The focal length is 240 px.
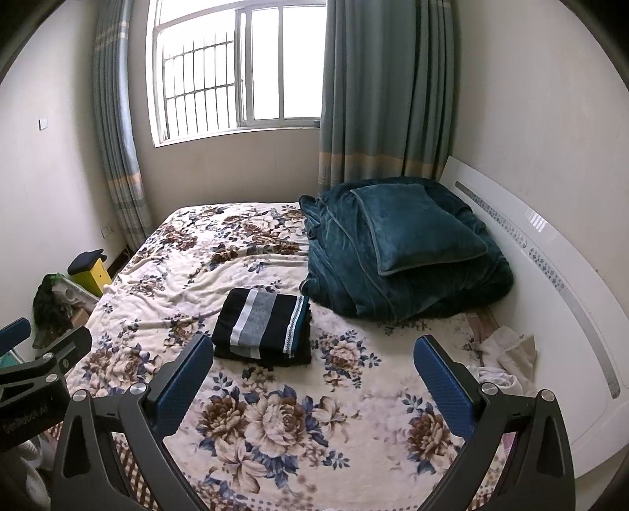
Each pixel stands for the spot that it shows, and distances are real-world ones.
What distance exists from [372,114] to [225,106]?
1084 mm

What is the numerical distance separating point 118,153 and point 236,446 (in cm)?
200.6

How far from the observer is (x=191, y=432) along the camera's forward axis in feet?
1.555

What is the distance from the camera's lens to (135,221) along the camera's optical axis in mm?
1627

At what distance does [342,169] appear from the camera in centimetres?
146.5

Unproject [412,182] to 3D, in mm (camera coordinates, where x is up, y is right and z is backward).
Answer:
(432, 537, -1162)

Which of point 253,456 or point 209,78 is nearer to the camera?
point 253,456

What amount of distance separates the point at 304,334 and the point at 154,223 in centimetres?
187.0

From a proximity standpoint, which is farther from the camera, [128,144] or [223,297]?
[128,144]

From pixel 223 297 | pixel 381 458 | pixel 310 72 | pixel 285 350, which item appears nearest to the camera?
pixel 381 458

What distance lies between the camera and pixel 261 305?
0.761 meters

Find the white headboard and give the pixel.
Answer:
[550,275]

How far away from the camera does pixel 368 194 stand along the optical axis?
3.541 feet

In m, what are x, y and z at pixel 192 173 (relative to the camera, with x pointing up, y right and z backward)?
(0.684, -0.902, -1.594)

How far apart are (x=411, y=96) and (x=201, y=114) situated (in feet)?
5.007

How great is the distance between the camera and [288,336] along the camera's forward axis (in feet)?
2.199

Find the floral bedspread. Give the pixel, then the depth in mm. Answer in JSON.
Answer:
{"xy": [220, 252], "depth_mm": 1082}

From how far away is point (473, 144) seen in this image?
1009 mm

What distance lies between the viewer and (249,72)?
1.267m
